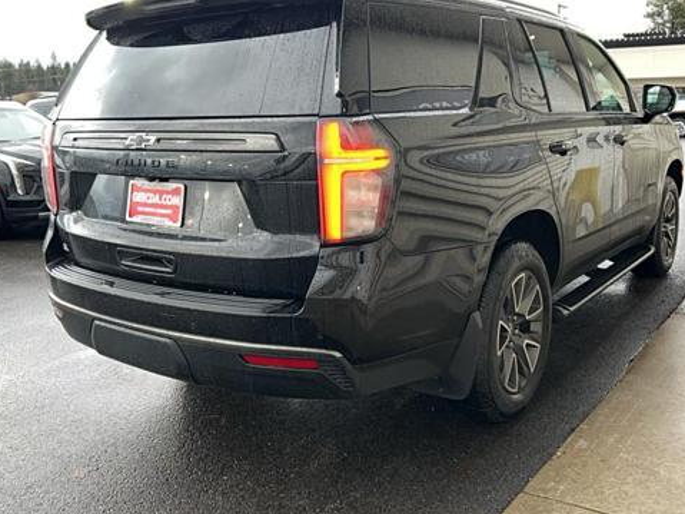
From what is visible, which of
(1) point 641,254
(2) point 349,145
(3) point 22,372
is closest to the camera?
(2) point 349,145

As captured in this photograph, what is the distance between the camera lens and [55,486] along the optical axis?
3080 millimetres

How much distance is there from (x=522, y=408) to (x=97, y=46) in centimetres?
262

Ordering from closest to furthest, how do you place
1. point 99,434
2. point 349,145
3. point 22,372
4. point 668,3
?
point 349,145 < point 99,434 < point 22,372 < point 668,3

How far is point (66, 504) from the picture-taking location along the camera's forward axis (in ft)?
9.62

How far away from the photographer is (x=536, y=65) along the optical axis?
3.73m

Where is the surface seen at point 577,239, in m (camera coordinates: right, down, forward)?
(1.29, -0.09, 3.95)

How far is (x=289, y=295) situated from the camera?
2575mm

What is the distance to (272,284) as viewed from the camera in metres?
2.60

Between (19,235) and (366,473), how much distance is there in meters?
7.26

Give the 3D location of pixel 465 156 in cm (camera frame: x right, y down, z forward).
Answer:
(50, -41, 293)

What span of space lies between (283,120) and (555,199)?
1686 mm

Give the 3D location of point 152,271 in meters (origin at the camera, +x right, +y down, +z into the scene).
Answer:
(-0.75, 0.06, 2.88)

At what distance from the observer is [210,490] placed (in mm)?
2990

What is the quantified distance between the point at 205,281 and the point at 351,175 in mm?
714

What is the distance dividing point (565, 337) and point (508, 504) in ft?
6.73

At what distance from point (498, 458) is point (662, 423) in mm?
851

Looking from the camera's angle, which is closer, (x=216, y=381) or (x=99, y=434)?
(x=216, y=381)

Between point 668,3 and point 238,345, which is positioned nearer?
point 238,345

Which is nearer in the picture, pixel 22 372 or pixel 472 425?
pixel 472 425

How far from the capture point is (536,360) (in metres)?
3.59

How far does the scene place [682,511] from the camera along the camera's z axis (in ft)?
8.81

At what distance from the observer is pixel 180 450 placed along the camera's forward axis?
333 centimetres
